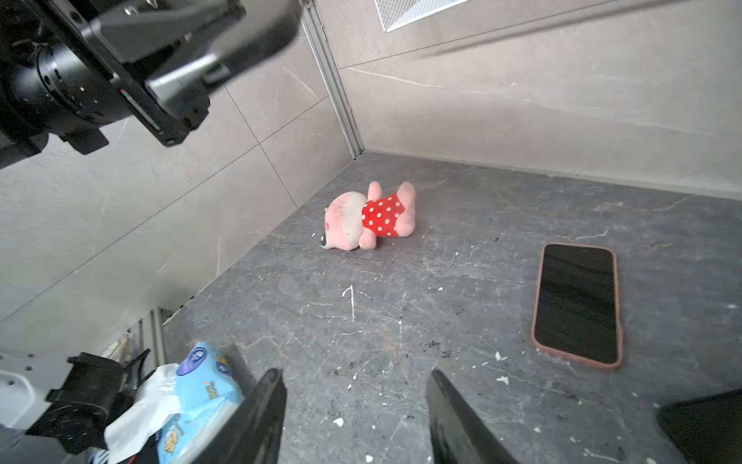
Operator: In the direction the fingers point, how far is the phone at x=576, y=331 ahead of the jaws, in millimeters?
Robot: approx. 150 mm
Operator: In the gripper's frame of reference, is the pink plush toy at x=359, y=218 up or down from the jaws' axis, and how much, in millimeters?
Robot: 107 mm down
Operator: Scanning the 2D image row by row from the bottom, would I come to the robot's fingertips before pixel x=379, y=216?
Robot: yes
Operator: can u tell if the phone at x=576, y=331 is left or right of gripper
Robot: right
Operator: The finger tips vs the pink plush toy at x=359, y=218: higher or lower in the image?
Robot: lower
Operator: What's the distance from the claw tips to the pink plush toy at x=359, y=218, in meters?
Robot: approx. 0.399 m
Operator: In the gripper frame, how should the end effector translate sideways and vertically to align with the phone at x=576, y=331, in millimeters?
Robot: 239 mm right, then 130 mm down
